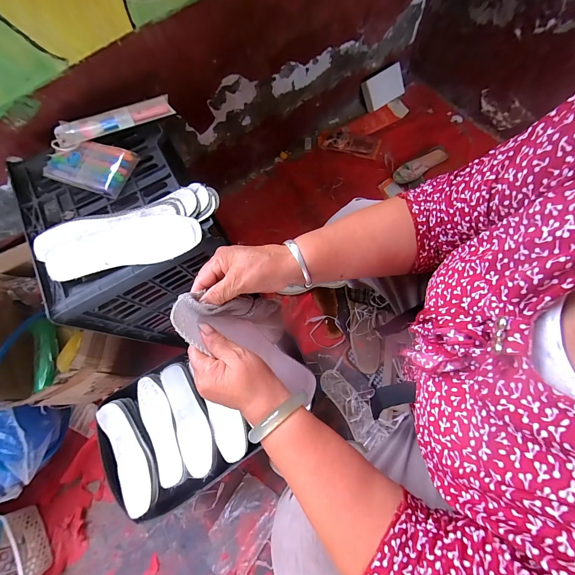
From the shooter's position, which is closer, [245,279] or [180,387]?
[245,279]

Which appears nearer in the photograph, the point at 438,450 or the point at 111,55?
the point at 438,450

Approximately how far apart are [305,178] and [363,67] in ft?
1.414

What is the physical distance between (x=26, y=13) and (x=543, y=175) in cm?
75.0

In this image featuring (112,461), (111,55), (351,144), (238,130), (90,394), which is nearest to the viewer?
(111,55)

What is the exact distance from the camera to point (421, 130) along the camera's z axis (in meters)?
1.020

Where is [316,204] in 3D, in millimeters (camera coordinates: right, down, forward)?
(101, -291, 957)

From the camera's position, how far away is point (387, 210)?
33.5cm

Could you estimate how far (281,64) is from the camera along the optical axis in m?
0.776

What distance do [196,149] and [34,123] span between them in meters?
0.365

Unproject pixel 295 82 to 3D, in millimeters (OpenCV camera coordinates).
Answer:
(24, -637, 846)

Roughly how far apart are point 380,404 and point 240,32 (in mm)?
854

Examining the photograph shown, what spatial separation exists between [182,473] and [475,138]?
1339 mm

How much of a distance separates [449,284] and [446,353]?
0.072 metres

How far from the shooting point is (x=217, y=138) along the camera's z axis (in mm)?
828

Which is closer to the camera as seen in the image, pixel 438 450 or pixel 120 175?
pixel 438 450

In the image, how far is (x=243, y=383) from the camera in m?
0.270

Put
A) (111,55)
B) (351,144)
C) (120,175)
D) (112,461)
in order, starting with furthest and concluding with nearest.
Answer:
1. (351,144)
2. (112,461)
3. (111,55)
4. (120,175)

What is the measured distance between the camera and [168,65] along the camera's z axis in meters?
0.615

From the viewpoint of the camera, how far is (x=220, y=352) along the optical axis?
0.290m

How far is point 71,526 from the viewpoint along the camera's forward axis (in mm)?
724

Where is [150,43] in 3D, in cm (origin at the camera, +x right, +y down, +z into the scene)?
(-28.5, -50.8, 56.8)

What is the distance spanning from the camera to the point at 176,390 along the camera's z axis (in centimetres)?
60.8
